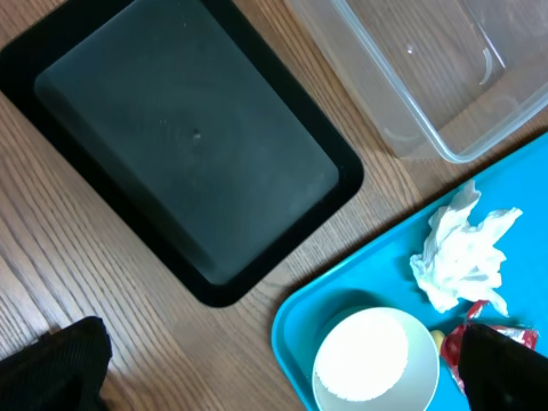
1. How far sideways must you move the gripper to be aligned with the shiny red wrapper seen at (452, 338) (cm)?
Centering the tool tip on the shiny red wrapper seen at (452, 338) calls for a sideways translation of 17.3 cm to the right.
2. Homework: given the wrist camera view, must the robot's hand move up or down to point directly at the shiny red wrapper seen at (452, 338)?
To face the shiny red wrapper seen at (452, 338) head-on, the arm should shift in its camera frame down.
3. The black tray seen at (166, 102), relative to the gripper: left side or right side?
Aligning the TCP with the black tray seen at (166, 102) requires a shift to the left.
4. Tell me whether the black tray seen at (166, 102) is above or below the gripper axis in the wrist view, and how far. (Unit: cm)
In the end effector's frame, the black tray seen at (166, 102)'s up/down displacement from the approach line is 0.9 cm up.
5. if the hand moves 10 cm straight ahead, does it still fall short of the shiny red wrapper seen at (452, 338)
Yes or no?
yes
6. After a 40 cm push forward along its pointing axis, is the end effector still shy of the black tray seen at (166, 102)? Yes or no?
no
